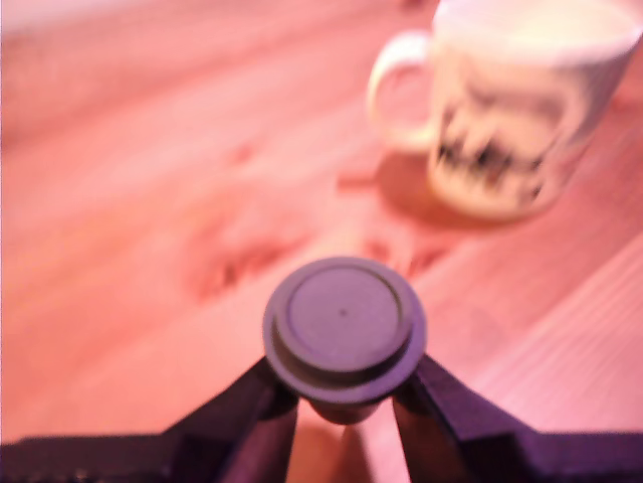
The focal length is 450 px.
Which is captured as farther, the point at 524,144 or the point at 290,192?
the point at 290,192

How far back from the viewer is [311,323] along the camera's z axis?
9.2 centimetres

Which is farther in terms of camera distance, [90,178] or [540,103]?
[90,178]

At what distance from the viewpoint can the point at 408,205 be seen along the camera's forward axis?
23.5 centimetres

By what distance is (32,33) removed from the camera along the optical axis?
0.448 m

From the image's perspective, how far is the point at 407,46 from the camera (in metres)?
0.203

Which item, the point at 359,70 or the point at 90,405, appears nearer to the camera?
the point at 90,405

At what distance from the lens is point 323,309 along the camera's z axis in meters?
0.094

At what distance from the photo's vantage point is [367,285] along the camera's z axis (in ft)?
0.322

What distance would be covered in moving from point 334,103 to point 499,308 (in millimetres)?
190

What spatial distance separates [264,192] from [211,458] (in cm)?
19.6

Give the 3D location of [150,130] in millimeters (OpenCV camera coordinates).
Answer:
(-116, -77, 303)

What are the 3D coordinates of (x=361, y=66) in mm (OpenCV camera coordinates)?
(28, -138, 352)

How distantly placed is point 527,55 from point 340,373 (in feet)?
0.470

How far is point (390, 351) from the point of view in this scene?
0.282 ft

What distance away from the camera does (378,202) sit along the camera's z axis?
23.8 cm

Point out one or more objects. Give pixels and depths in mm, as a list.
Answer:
- dark coffee capsule (346, 325): 91 mm
- cream coffee cup (523, 112): 182 mm
- pine table (151, 201): 249 mm

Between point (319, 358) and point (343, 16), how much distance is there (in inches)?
16.47
